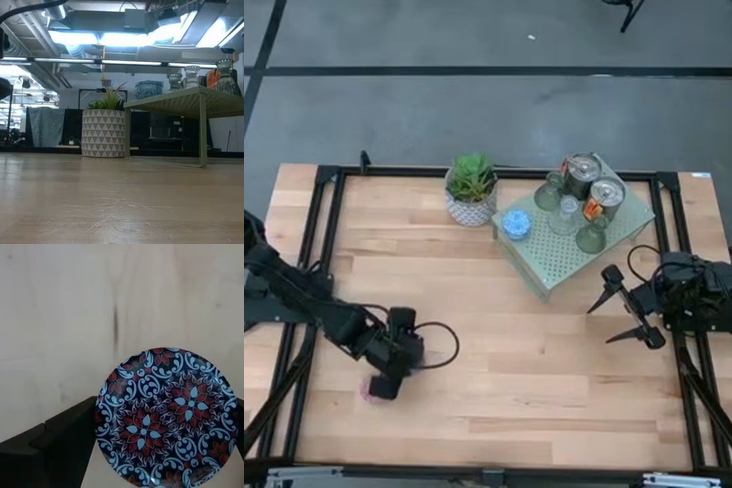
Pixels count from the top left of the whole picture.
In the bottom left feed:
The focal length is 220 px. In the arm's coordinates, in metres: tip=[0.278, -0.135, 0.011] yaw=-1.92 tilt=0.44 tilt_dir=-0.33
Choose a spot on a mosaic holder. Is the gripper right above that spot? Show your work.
Mosaic holder: pixel (166, 416)
Spot straight below the gripper: (163, 407)
Gap right in the image ≈ 0.000 m
Gap up in the image ≈ -0.002 m
Image right, in the arm's axes = (cos(yaw), sin(yaw)) = (cos(-1.92), sin(-1.92)) = (-0.342, -0.940)
Image up, in the arm's axes = (-sin(yaw), cos(yaw)) = (0.940, -0.342)
Move = gap right × image right + gap up × image up = 0.000 × (-0.342, -0.940) + (-0.002) × (0.940, -0.342) = (-0.002, 0.001) m
Target = tip + move = (0.278, -0.135) + (-0.002, 0.001) = (0.276, -0.134) m
Distance to move = √((-0.002)² + 0.001²) = 0.002 m
Lined up (within 0.02 m)? 0.002 < 0.02, so yes
